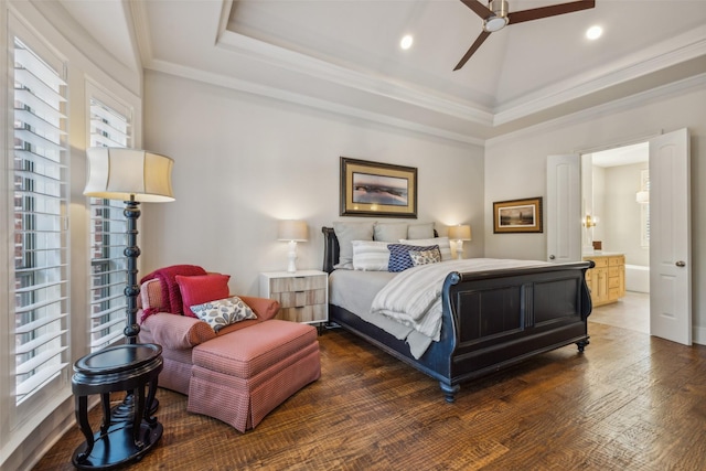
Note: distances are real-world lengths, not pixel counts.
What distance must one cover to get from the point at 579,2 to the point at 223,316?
11.5 ft

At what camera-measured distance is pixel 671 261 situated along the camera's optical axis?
352cm

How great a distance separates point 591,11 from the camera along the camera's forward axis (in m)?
3.33

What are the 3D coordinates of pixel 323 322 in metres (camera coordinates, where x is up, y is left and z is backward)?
(-1.04, 0.35, -3.79)

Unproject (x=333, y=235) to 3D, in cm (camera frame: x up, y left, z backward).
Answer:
(0, 25, -411)

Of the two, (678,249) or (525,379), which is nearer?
(525,379)

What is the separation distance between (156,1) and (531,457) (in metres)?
3.84

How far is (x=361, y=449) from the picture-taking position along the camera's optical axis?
5.68 ft

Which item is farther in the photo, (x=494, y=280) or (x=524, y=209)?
(x=524, y=209)

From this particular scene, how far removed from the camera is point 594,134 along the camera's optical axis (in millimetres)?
4324

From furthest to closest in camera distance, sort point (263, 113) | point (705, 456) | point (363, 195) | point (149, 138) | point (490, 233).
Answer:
point (490, 233), point (363, 195), point (263, 113), point (149, 138), point (705, 456)

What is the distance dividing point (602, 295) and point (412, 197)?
3.74 meters

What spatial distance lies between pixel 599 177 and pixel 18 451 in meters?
9.95

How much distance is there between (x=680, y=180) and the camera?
135 inches

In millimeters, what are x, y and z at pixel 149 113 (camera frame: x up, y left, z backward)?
(1216, 2021, -3172)

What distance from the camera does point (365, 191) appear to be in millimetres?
4469

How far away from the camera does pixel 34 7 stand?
166cm

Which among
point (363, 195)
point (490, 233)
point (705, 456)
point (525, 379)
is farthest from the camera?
point (490, 233)

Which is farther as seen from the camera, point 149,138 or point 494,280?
point 149,138

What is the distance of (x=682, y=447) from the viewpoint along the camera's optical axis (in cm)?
173

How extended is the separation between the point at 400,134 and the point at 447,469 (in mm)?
4213

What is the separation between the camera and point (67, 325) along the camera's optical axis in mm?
1906

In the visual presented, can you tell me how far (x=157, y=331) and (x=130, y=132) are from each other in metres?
1.75
